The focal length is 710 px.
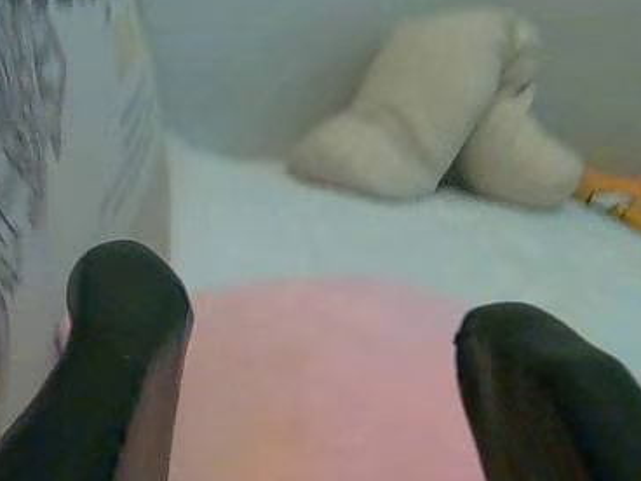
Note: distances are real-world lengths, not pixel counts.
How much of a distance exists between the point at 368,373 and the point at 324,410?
0.03m

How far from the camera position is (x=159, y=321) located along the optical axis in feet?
0.29

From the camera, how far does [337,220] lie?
0.94m

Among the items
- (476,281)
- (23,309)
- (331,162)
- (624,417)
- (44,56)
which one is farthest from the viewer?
(331,162)

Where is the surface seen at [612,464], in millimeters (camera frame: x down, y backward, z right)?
(20, -66, 27)

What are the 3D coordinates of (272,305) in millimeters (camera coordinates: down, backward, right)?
(31, -335, -23)

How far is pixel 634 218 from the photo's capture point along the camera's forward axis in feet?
4.07

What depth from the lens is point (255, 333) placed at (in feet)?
1.02

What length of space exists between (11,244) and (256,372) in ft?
0.35

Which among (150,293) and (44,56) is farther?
(44,56)

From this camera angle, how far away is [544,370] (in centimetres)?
8.2

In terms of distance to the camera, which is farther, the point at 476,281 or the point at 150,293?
the point at 476,281

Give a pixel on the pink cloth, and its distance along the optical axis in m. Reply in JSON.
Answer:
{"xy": [321, 450], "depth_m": 0.232}

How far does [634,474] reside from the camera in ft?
0.21

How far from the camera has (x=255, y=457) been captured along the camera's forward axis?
0.23 m

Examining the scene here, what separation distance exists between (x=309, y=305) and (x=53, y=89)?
0.486ft

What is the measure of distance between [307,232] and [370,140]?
283 millimetres

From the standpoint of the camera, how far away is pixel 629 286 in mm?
900
